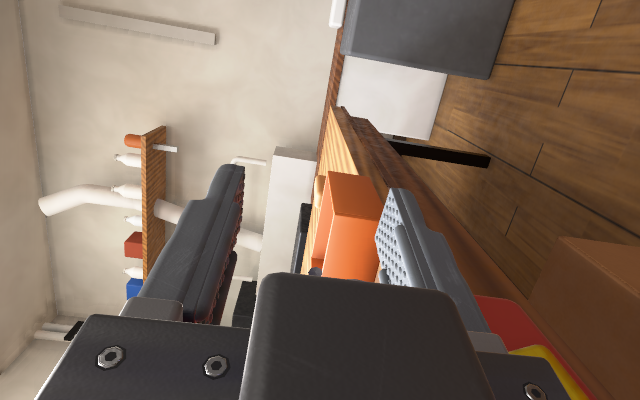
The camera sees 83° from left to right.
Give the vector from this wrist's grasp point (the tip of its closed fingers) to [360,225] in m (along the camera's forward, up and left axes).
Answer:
(0.305, -0.031, -0.055)

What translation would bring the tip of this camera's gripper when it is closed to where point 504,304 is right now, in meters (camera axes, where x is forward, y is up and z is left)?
(0.033, -0.054, -0.100)

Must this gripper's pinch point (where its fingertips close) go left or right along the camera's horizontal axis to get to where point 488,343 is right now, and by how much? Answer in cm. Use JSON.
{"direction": "right", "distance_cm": 4.4}

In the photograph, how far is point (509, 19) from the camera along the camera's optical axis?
1.681m

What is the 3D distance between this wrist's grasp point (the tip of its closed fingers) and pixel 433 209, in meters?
0.559

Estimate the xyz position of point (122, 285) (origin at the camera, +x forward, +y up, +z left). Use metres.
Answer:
(3.507, -0.832, 1.922)

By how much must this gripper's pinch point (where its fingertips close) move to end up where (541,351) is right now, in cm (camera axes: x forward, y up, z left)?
(-3.9, -4.8, -7.6)

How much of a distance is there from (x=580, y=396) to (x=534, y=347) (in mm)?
19

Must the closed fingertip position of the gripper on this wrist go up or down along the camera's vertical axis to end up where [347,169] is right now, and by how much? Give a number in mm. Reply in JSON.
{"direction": "up", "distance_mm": 77}

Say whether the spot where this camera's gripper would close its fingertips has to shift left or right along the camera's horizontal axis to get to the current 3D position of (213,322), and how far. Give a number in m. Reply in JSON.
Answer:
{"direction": "left", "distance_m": 0.030}

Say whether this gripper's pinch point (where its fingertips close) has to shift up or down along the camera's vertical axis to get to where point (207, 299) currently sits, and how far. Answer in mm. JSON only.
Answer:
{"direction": "down", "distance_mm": 23}

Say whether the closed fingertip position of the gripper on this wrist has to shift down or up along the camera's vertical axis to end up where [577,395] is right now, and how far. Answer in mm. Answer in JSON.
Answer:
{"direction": "down", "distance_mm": 55}

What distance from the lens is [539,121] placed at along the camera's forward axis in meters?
1.367

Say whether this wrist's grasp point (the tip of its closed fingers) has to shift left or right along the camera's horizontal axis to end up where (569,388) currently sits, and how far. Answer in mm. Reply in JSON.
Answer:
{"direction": "right", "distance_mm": 76}

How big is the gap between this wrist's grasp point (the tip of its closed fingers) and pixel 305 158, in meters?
2.594

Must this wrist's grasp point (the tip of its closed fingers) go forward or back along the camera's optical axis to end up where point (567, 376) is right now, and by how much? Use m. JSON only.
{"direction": "back", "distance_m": 0.049}

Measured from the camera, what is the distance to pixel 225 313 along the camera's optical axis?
3670 millimetres

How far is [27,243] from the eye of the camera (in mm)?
3034
